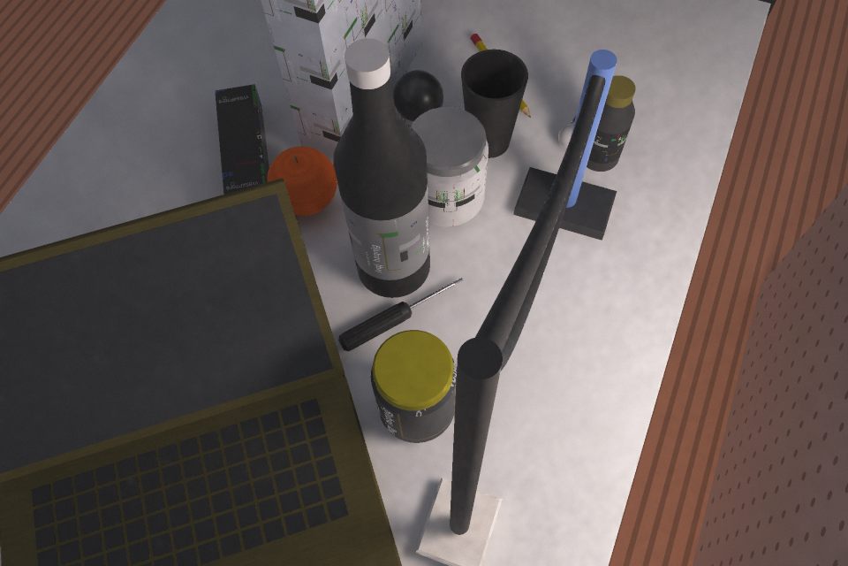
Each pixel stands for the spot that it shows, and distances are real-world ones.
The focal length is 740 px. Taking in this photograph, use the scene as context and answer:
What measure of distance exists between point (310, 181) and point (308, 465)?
277 millimetres

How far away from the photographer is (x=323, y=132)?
0.774 metres

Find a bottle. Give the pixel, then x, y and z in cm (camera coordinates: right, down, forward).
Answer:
(613,125), at (19.0, -15.8, 74.5)

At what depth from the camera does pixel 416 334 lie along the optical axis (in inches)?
24.22

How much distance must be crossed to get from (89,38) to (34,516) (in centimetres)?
145.5

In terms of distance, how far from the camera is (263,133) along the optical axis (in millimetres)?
835

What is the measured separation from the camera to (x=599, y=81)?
1.977 feet

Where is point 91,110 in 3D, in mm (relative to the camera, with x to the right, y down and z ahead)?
(-389, -201, 870)

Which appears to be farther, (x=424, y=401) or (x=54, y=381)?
(x=54, y=381)

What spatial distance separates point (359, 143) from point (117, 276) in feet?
0.752

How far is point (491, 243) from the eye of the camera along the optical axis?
2.552 feet

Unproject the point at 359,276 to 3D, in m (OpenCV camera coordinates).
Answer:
(-0.065, -0.007, 0.753)

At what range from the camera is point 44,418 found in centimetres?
64.8

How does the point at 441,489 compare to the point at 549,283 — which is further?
the point at 549,283

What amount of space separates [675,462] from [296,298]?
2.957ft

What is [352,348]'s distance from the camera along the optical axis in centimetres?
71.6

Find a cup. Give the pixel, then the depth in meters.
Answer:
[495,82], 0.790 meters

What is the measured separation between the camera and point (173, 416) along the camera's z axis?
0.679 metres

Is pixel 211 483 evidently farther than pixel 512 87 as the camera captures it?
No
